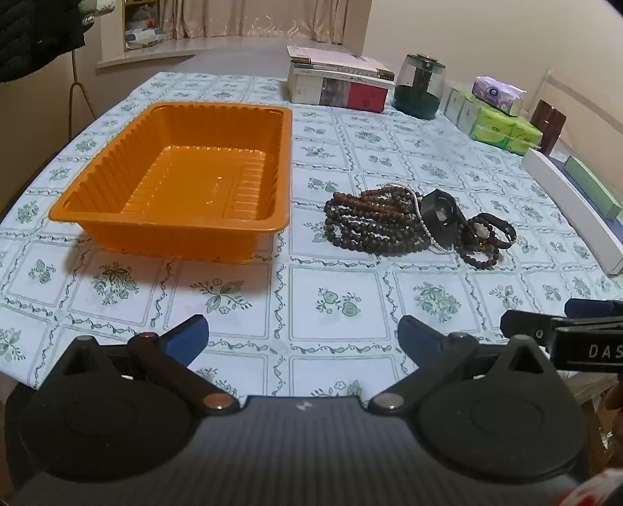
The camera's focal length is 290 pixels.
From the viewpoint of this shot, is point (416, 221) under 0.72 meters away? yes
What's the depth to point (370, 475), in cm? 4.0 centimeters
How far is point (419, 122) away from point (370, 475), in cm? 70.4 centimeters
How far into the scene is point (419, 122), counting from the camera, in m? 0.602 meters
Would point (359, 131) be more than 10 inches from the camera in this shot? yes
